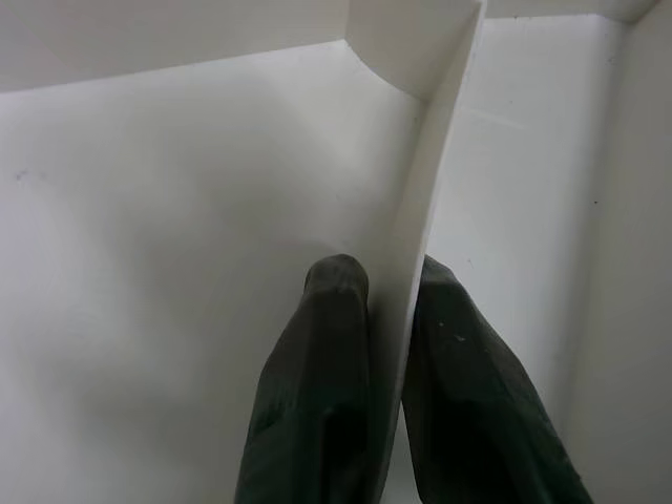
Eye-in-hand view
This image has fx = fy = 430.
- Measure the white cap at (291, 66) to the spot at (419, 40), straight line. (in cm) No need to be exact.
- No white cap in this image.
- Give a pixel on a thin white wall, and its distance along the optical axis in cm.
- (414, 273), 8 centimeters
